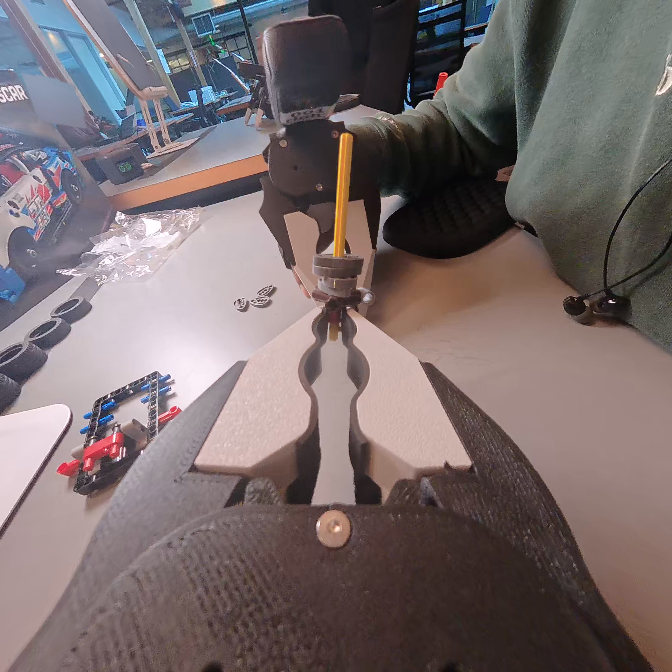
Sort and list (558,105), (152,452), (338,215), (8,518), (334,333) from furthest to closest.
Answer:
1. (558,105)
2. (8,518)
3. (334,333)
4. (338,215)
5. (152,452)

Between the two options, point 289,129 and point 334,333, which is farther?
point 289,129

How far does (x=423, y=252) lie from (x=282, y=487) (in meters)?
0.292

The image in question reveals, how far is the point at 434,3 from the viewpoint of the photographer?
14.350 ft

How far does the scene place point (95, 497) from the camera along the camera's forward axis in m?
0.191

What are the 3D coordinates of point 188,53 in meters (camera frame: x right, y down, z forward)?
(-2.565, -4.920, 4.915)

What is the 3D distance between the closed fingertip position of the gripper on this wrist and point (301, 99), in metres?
0.124

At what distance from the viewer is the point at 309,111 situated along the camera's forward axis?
188mm

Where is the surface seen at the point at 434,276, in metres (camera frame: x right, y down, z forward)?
(0.100, -0.060, 0.286)

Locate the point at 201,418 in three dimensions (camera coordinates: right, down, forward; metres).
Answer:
(-0.036, 0.022, 0.075)

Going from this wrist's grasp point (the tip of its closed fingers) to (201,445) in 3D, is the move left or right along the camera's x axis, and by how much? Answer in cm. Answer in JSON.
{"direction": "left", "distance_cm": 3.3}

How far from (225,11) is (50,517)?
735.5 centimetres

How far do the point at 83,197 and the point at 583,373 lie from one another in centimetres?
75.4

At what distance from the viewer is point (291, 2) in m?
4.340

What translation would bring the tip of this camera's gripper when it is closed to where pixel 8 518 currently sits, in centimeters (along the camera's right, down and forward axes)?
(-22.3, 13.9, 4.0)

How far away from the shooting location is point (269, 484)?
60mm

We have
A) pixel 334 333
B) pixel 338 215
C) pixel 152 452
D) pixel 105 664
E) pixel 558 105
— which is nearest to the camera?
pixel 105 664

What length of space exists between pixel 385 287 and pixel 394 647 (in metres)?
0.272

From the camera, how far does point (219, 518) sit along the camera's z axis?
0.169 feet

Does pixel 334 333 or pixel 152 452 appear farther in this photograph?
pixel 334 333

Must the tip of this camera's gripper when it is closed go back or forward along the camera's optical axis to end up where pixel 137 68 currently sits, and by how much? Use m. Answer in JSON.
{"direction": "forward", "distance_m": 0.735}

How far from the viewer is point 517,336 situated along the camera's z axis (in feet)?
0.699

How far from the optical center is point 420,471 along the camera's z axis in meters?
0.064

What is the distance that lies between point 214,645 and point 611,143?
0.985ft

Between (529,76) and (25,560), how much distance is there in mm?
525

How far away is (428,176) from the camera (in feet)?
1.215
